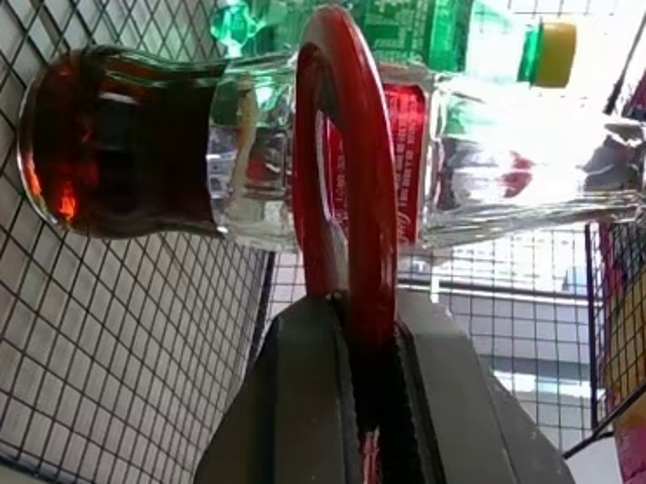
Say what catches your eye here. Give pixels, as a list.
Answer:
- red bottle opener [343, 180]
- glass bottle [253, 161]

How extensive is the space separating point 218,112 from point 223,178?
0.02 m

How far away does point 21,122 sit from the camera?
179 mm

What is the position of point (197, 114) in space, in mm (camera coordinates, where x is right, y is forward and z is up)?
(-31, 172, 32)

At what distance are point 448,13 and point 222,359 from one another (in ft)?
0.67

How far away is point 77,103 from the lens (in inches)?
6.90

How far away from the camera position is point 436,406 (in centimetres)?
6.7

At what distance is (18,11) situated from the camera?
6.99 inches

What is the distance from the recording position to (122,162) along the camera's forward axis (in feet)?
0.57

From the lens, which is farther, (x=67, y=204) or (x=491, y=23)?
(x=491, y=23)

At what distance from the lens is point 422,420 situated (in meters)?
0.07

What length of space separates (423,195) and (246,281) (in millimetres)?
244

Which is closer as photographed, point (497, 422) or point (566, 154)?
point (497, 422)

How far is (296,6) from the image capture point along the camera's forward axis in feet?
0.97

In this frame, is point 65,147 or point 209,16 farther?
point 209,16

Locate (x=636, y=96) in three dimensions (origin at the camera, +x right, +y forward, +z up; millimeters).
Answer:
(155, 349, 72)

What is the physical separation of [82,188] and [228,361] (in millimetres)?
216

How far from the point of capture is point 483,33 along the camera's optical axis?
0.29 metres
